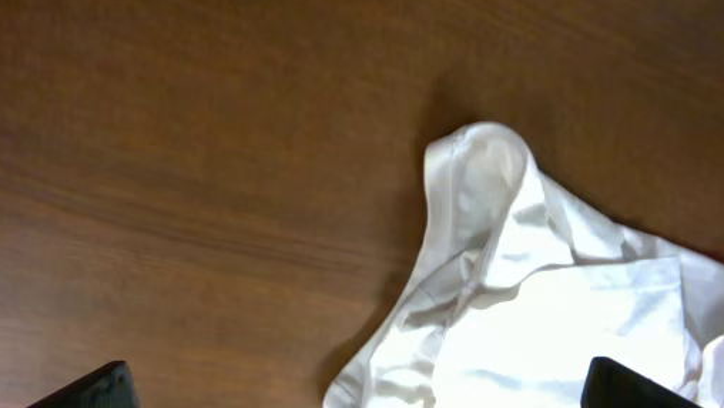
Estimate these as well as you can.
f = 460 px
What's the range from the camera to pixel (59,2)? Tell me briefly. Estimated at 22.2 centimeters.
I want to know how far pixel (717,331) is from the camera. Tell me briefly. Maybe 33.1 centimeters.
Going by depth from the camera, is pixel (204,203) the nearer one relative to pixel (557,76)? yes
